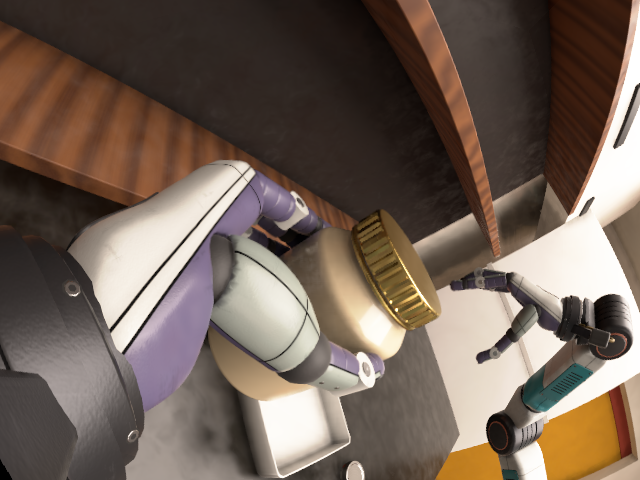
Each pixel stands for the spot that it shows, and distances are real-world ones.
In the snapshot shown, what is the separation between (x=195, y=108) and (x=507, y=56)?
56.1cm

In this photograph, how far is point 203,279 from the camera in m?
0.069

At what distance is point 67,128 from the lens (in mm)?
233

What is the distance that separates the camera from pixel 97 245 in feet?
0.179

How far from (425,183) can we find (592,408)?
10.809 ft

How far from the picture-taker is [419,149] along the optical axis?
640mm

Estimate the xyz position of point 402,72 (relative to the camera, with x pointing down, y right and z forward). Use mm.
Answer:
(-276, 136, 446)

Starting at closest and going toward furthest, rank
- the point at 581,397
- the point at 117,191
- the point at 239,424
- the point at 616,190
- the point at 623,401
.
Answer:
the point at 117,191, the point at 239,424, the point at 581,397, the point at 616,190, the point at 623,401

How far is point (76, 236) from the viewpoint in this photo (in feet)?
0.198

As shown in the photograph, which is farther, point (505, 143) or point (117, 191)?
point (505, 143)

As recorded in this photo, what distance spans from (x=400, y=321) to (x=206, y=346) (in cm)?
30.2

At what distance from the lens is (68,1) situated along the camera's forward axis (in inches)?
7.68

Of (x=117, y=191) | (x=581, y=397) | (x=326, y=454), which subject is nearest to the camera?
(x=117, y=191)

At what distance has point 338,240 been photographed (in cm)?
16.2

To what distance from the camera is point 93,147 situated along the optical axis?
258 millimetres

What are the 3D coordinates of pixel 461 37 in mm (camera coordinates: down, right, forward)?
(-331, 231, 393)

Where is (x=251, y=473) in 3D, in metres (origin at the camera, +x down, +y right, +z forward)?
(0.295, -0.086, 0.306)

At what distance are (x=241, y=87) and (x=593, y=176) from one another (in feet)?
3.225

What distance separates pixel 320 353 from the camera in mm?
100

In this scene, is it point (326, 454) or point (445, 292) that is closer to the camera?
point (326, 454)

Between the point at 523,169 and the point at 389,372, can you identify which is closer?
the point at 389,372

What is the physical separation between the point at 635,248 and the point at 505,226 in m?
1.646

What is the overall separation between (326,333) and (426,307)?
0.050 metres
